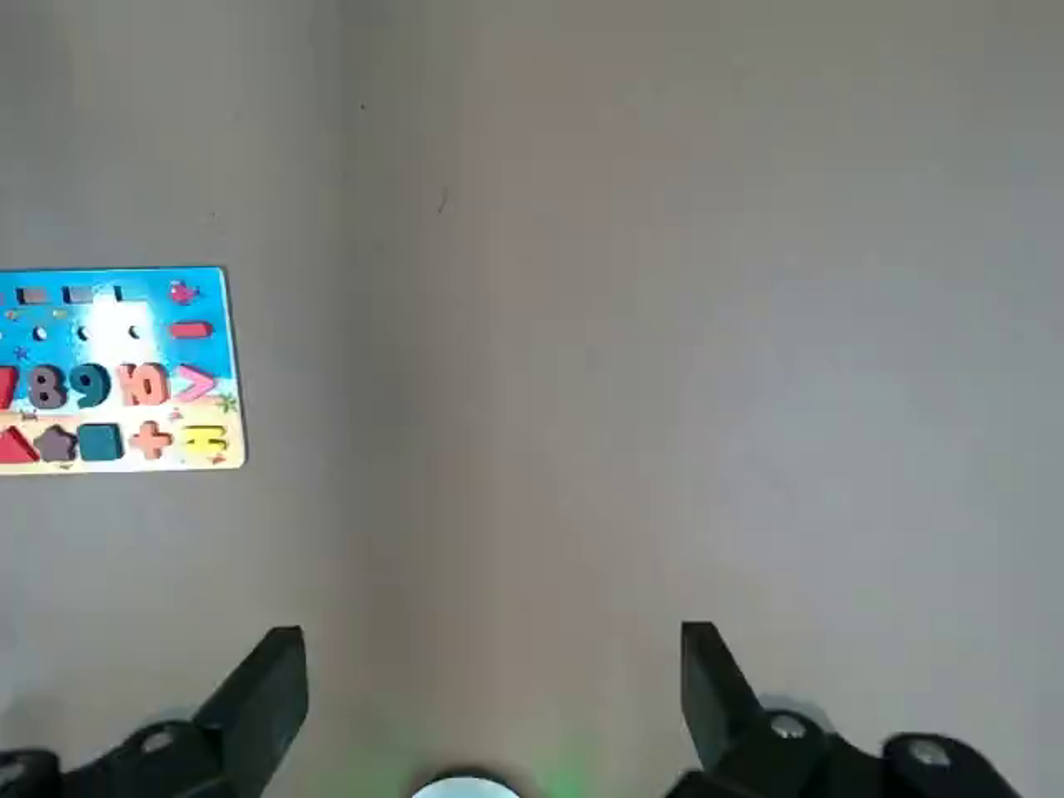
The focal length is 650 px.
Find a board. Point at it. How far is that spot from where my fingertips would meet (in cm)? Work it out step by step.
Where the fingertips would meet: pixel (498, 627), depth ≈ 15.6 cm
Board: pixel (117, 371), depth ≈ 55.7 cm
Ahead = object depth − fingertip depth = 55.7 − 15.6 = 40.1 cm
Right of the fingertips ≈ -35.5 cm
Down from the fingertips ≈ -8.1 cm
Distance = √(ahead² + right² + down²) = √(40.1² + (-35.5)² + (-8.1)²) = 54.2 cm
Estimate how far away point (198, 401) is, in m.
0.565
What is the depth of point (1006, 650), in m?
0.627
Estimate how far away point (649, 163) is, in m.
0.535
